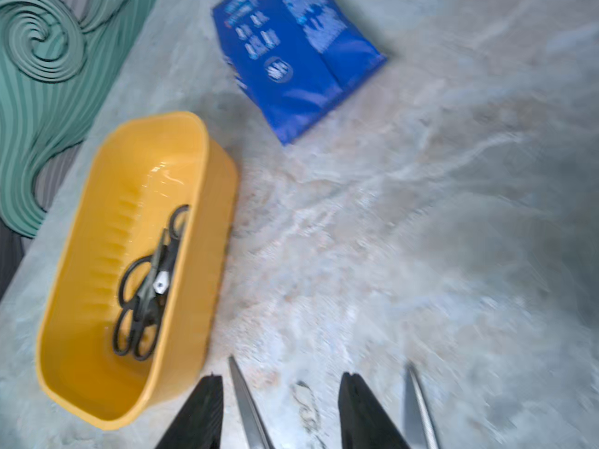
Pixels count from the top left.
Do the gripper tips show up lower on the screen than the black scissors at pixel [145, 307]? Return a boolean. true
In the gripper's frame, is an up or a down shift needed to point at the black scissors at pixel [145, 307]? down
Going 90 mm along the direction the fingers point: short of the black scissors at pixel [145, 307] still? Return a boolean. true
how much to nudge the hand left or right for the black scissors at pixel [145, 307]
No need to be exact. 126 mm to the left
